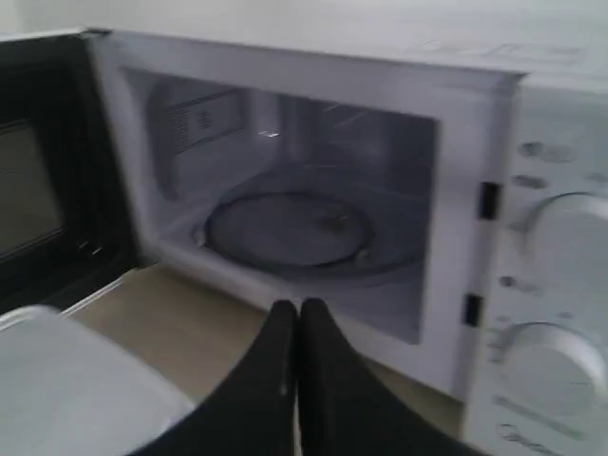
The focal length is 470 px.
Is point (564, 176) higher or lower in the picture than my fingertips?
Higher

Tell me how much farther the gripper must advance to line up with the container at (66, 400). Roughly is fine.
~0.13 m

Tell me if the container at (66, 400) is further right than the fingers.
No

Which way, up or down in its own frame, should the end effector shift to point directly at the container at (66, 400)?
Down

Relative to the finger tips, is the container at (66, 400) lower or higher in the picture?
Lower

